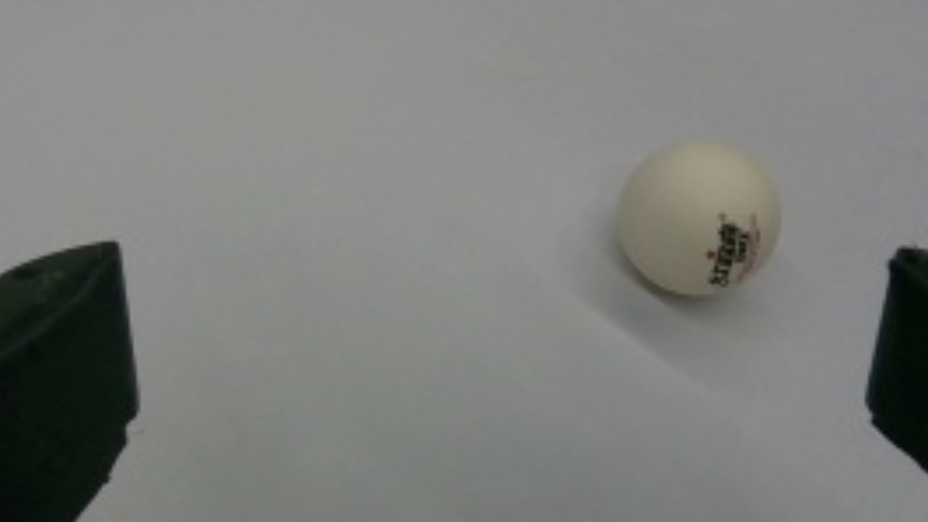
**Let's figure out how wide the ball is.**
3.8 cm

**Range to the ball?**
18.0 cm

